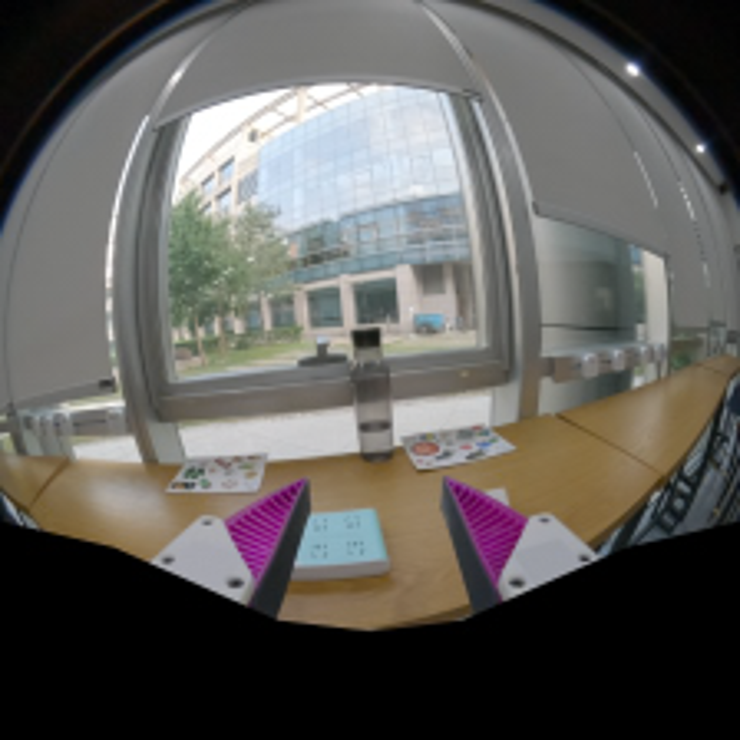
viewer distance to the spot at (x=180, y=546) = 2.7 in.
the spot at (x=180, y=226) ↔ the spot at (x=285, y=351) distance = 17.7 in.
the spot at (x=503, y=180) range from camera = 20.7 in.
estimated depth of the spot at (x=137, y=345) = 20.2 in.
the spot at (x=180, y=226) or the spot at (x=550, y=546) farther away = The spot at (x=180, y=226).
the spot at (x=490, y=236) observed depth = 24.5 in.
